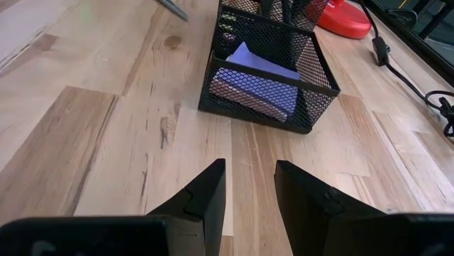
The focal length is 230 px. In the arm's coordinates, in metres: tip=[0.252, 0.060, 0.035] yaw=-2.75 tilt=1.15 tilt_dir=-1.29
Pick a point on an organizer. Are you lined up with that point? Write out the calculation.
Organizer: pixel (273, 97)
Where the gripper would land, going straight down: (228, 213)
Offset right in the picture ≈ 0.030 m
Offset up in the picture ≈ 0.087 m
Picture right, in the arm's axes = (cos(yaw), sin(yaw)) = (cos(-2.75), sin(-2.75)) = (-0.924, -0.382)
Picture up, in the arm's axes = (-sin(yaw), cos(yaw)) = (0.382, -0.924)
Move = offset right × picture right + offset up × picture up = 0.030 × (-0.924, -0.382) + 0.087 × (0.382, -0.924) = (0.006, -0.092) m
New position = tip + move = (0.252, 0.060) + (0.006, -0.092) = (0.258, -0.032) m
Length of the move = √(0.006² + (-0.092)²) = 0.092 m
Lined up (within 0.02 m)? 0.092 ≥ 0.02, so no
